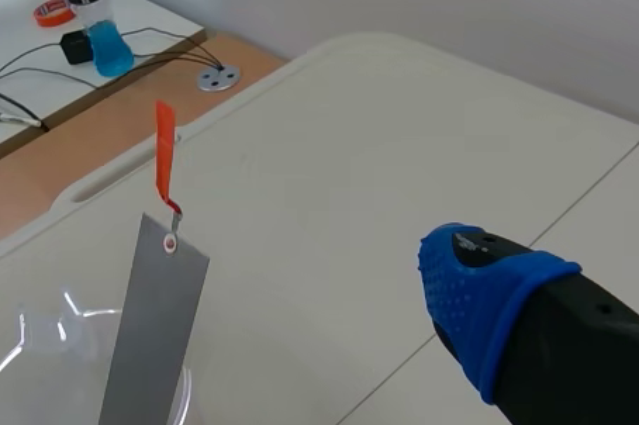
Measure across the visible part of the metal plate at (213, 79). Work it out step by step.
Actual size ≈ 7.3 cm
Opposite edges: (197, 78), (239, 78)
Size in the image = 239 − 197 = 42 px
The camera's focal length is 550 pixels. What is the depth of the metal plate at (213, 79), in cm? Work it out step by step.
Distance from the camera = focal length × actual size / size in the image = 550 × 7.3 / 42 = 95.6 cm
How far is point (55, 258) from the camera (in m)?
0.395
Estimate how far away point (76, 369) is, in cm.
26.2
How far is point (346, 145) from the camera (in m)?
0.421
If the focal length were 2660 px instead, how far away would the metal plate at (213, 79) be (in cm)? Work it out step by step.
Distance from the camera = focal length × actual size / size in the image = 2660 × 7.3 / 42 = 462.3 cm
